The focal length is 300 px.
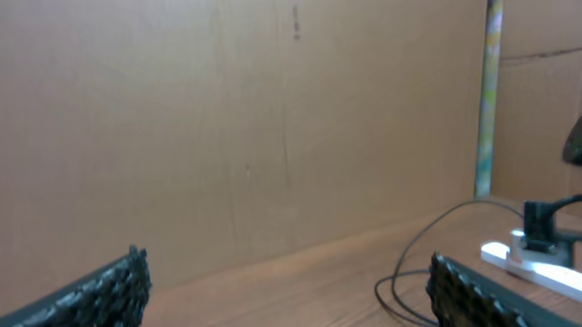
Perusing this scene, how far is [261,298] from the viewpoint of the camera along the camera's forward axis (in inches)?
22.66

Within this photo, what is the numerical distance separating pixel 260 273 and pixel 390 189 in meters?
0.433

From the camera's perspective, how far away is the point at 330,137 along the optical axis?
0.751 m

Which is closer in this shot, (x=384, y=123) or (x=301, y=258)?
(x=301, y=258)

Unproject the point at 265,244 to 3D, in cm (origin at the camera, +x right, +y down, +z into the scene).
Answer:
(-6.4, 19.5, 71.5)

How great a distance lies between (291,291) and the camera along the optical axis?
591 millimetres

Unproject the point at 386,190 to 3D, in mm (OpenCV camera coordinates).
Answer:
(268, 74, 838)

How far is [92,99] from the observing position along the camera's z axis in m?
0.550

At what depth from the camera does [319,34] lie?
0.704 m

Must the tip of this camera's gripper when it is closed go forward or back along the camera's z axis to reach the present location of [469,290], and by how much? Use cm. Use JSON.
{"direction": "back", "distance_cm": 2.1}

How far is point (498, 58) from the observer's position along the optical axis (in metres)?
0.941

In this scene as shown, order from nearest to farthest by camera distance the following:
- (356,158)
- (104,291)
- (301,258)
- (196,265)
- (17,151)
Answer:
(104,291) → (17,151) → (196,265) → (301,258) → (356,158)

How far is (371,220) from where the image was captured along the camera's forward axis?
0.830m

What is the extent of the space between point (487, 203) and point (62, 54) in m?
1.177

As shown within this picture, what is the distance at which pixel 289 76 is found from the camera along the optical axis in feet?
2.265

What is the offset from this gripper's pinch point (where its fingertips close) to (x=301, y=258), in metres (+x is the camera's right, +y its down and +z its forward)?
(0.024, 0.193, 0.617)

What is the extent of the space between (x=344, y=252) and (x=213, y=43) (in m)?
0.565

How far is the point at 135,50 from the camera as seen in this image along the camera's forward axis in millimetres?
566

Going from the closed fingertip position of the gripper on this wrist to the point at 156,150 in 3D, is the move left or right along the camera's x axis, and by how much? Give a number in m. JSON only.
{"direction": "left", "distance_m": 0.274}

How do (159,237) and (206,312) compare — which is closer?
(206,312)

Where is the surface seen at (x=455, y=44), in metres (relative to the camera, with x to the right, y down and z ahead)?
(0.485, -0.358, 0.869)

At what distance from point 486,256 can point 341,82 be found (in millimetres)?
511

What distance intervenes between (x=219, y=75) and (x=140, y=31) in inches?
6.57

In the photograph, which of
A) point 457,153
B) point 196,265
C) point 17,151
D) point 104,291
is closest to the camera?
point 104,291

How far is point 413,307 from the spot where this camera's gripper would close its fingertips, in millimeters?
518

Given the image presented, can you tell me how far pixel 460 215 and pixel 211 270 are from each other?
0.719m

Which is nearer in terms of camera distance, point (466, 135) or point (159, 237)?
point (159, 237)
